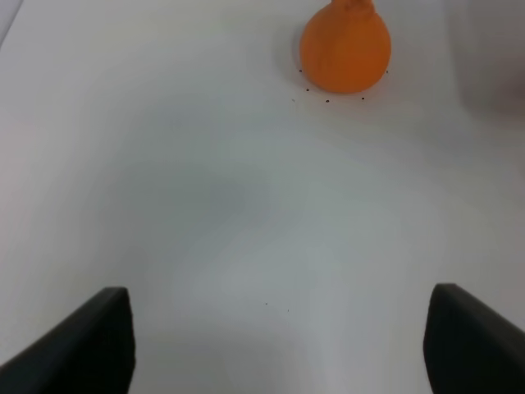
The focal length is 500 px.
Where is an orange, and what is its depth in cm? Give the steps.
Pixel: (344, 49)
Endpoints: (299, 46), (390, 46)
Size in the image = 390 − 299 = 91 px
Real size ≈ 8.2 cm
Depth = focal length × real size / size in the image = 500 × 8.2 / 91 = 45.1 cm
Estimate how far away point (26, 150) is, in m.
0.451
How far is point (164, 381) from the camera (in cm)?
34.1
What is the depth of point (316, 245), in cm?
39.1
